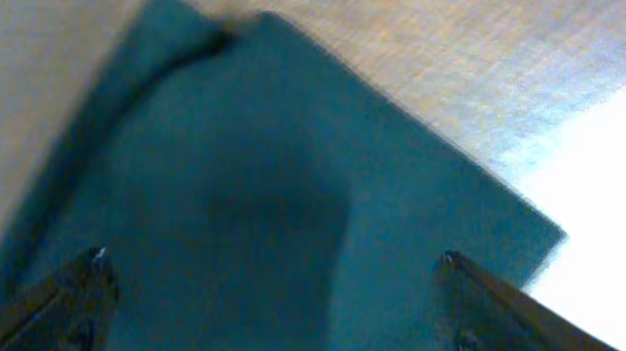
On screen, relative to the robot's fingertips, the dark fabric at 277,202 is higher.
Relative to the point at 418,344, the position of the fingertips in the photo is higher.
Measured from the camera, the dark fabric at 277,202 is 16 cm away.
